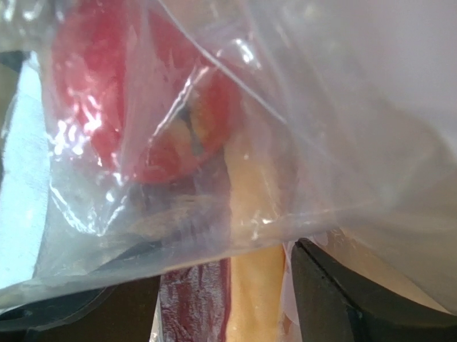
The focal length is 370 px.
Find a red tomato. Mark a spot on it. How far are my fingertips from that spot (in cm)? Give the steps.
Where the fingertips would meet: pixel (224, 247), depth: about 14.9 cm
Red tomato: pixel (114, 36), depth: about 14.5 cm
Forward = object depth - fingertip depth = 14.5 - 14.9 = -0.4 cm
Right of the fingertips: about -4.3 cm
Down from the fingertips: about -8.4 cm
Total distance = sqrt(forward^2 + right^2 + down^2) = sqrt((-0.4)^2 + (-4.3)^2 + (-8.4)^2) = 9.4 cm
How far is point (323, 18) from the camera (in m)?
0.167
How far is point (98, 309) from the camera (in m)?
0.082
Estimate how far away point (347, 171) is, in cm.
16.4
